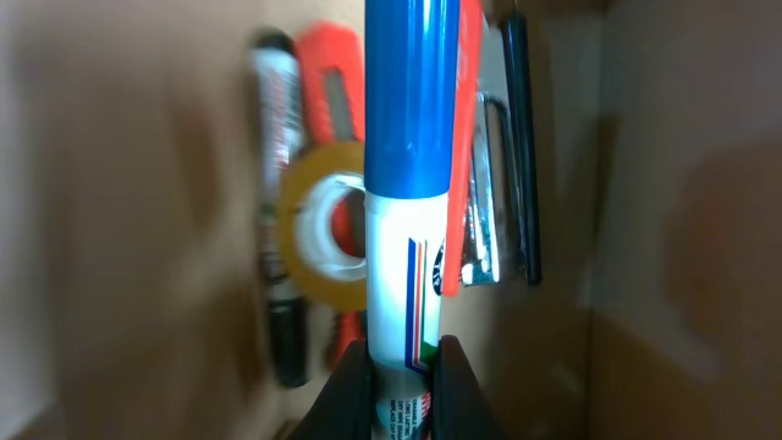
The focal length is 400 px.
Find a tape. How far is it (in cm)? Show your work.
Location: (326, 273)
Endpoints: (319, 148), (322, 301)
Apparent span = sqrt((322 - 319)^2 + (301 - 148)^2) = 153 px
Physical span ≈ 5.2 cm
Distance from the camera = focal length * physical span / apparent span = 400 * 5.2 / 153 = 13.6 cm
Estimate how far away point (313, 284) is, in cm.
13.7
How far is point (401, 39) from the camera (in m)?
0.06
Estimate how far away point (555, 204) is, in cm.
15.0
